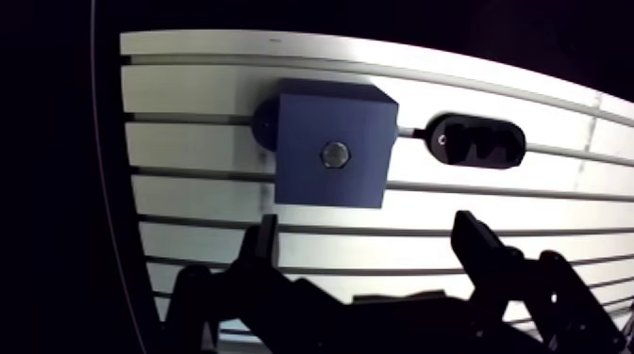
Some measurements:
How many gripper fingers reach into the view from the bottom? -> There are two gripper fingers.
Depth reading at the black oval holder @ column 475, row 139 in centimeters? -> 27.2 cm
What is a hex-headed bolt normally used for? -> Fastening parts together
Quick sanity check: the blue square block @ column 311, row 141 more than 15 cm out from the camera? -> Yes
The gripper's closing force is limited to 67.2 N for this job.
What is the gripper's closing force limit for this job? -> The closing force limit is 67.2 N.
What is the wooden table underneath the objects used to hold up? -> It isn't wood; it's a slotted, silvery metal surface.
